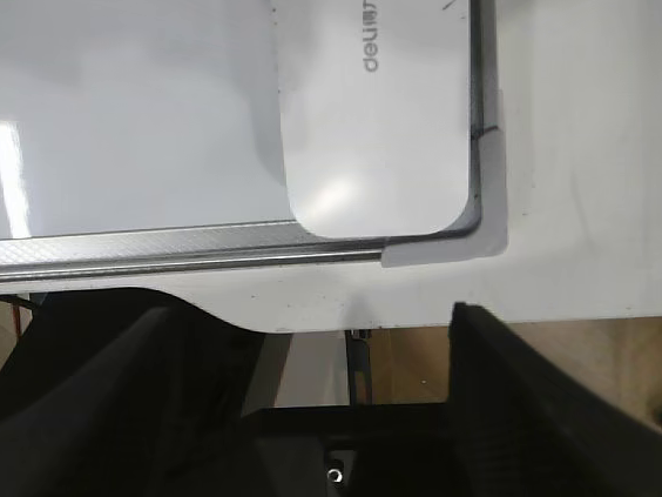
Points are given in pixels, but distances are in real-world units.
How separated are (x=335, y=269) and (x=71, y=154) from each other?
0.115 m

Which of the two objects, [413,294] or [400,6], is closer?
[400,6]

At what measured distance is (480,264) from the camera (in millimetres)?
238

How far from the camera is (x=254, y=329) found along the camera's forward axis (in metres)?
0.252

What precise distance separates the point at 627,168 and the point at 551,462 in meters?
0.179

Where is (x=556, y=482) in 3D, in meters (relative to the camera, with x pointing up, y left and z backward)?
(-0.029, -0.028, -0.075)

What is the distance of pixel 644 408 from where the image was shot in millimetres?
1289

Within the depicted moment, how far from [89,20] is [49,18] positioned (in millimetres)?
15

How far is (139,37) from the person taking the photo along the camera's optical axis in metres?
0.212

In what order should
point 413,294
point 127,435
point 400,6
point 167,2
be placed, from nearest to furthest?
point 127,435 → point 400,6 → point 167,2 → point 413,294

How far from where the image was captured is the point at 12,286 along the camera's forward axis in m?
0.239

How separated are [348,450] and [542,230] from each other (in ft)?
0.429

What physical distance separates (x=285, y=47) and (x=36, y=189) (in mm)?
123

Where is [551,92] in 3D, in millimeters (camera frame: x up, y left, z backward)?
(58, -82, -216)

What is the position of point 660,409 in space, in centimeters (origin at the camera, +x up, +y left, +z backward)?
(-34.6, -71.1, -128.7)

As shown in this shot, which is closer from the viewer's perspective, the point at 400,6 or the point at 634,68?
the point at 400,6

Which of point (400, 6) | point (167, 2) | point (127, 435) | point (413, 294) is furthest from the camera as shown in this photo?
point (413, 294)

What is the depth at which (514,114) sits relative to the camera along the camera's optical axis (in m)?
0.219

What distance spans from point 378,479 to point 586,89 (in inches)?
6.77

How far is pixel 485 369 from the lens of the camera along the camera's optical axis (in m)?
0.100

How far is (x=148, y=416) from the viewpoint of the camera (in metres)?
0.101

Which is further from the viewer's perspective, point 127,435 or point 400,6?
point 400,6

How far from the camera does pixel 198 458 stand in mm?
277
